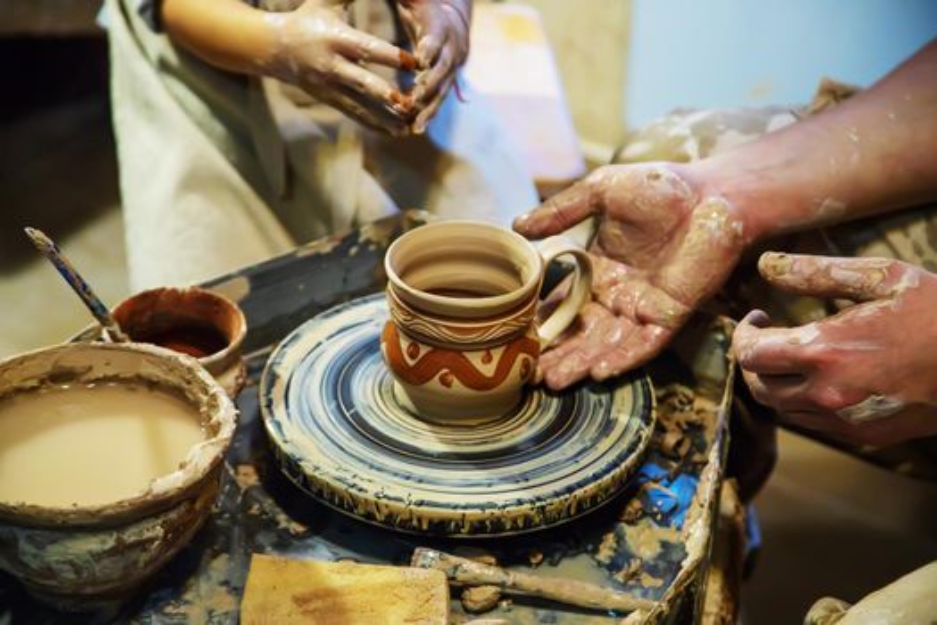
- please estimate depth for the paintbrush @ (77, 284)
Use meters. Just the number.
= 1.009
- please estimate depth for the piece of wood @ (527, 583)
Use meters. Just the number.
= 0.961
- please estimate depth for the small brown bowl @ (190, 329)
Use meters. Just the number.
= 1.097
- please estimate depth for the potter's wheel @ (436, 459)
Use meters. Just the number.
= 1.018
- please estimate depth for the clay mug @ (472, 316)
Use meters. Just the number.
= 1.007
